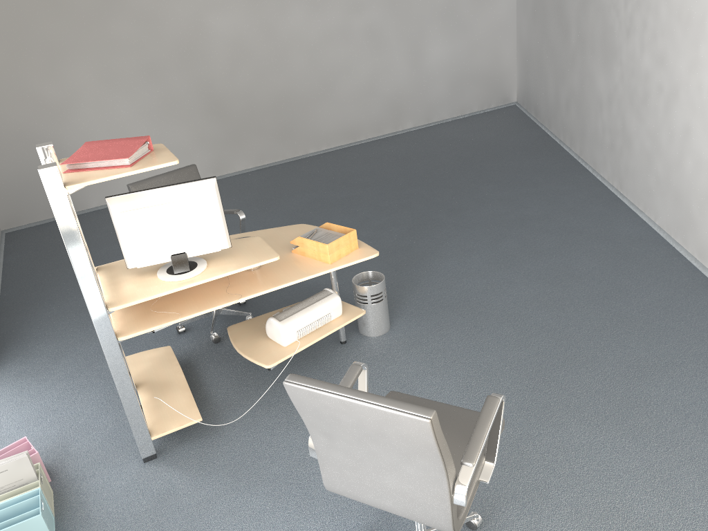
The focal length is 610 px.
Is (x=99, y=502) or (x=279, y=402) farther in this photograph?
(x=279, y=402)

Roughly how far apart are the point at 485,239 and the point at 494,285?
78cm

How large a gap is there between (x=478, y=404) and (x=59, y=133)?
5.47 m

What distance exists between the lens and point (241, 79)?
719 cm

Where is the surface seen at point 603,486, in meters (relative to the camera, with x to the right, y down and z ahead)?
(1.08, 0.96, 2.66)

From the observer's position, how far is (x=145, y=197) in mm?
2887

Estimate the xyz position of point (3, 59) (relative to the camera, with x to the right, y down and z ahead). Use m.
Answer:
(-3.48, -2.05, 6.09)

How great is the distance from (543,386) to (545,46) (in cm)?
534

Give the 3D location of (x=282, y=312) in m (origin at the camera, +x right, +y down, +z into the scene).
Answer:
(-0.40, 0.27, 3.47)

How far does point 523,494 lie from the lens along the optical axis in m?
2.67

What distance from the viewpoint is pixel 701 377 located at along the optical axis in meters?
3.20

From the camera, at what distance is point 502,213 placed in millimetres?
5471

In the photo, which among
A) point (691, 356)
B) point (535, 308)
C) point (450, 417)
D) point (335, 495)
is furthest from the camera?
point (535, 308)

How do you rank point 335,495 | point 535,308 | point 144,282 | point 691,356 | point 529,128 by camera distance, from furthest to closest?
point 529,128, point 535,308, point 691,356, point 144,282, point 335,495

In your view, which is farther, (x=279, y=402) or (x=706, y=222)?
(x=706, y=222)

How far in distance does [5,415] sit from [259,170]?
454cm

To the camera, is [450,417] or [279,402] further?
[279,402]

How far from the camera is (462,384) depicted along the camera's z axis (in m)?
3.39

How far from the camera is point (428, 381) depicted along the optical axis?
11.3 feet

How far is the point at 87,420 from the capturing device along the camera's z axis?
11.5 feet

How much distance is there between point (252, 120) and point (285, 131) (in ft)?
1.48

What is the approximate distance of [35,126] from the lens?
6.41 m

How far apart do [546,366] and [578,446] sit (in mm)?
634
